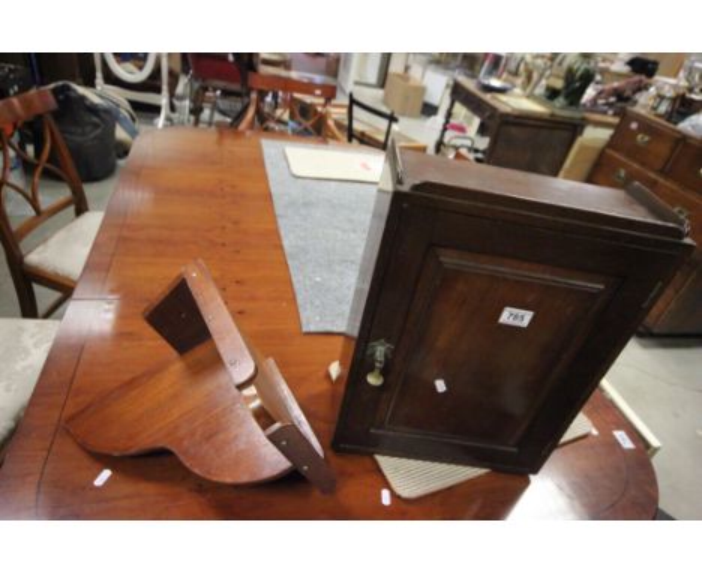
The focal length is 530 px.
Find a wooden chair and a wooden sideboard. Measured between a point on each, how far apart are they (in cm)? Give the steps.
Wooden chair: pixel (285, 102), depth ~ 246.4 cm
Wooden sideboard: pixel (515, 131), depth ~ 260.7 cm
Difference across the image ~ 111.6 cm
Depth difference = 260.7 - 246.4 = 14.3 cm
Total distance = sqrt(difference across the image**2 + depth difference**2) = sqrt(111.6**2 + 14.3**2) = 112.5 cm
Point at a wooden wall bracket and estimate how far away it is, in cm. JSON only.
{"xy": [207, 399], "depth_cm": 75.1}
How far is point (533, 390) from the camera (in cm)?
79.5
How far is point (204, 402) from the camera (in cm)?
75.0
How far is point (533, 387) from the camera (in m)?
0.79
